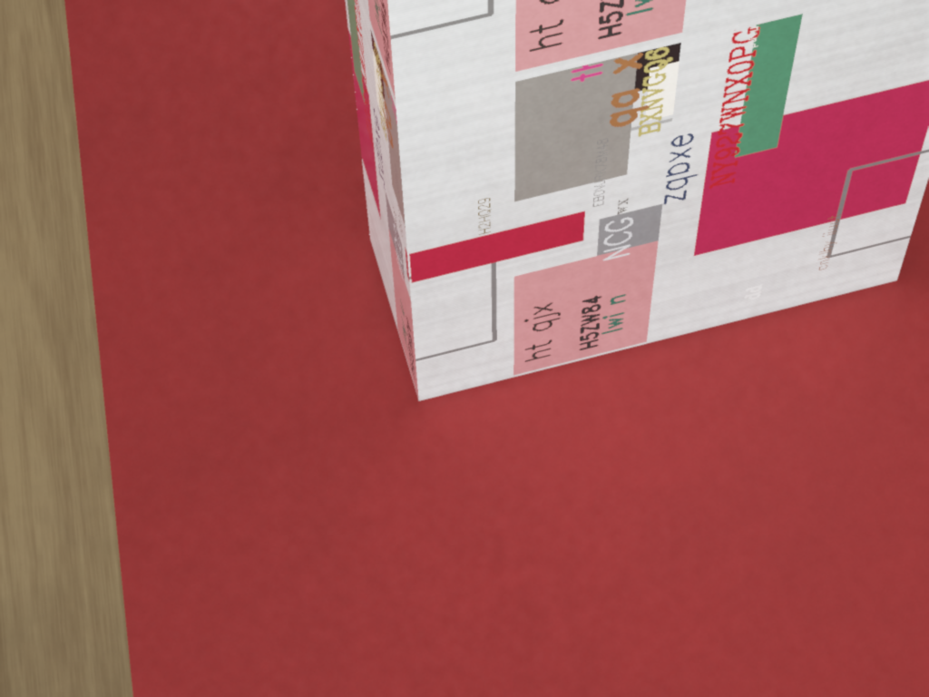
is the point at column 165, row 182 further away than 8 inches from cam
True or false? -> True
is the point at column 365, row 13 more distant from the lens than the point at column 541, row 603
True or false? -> False
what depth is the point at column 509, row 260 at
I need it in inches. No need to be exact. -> 14 inches
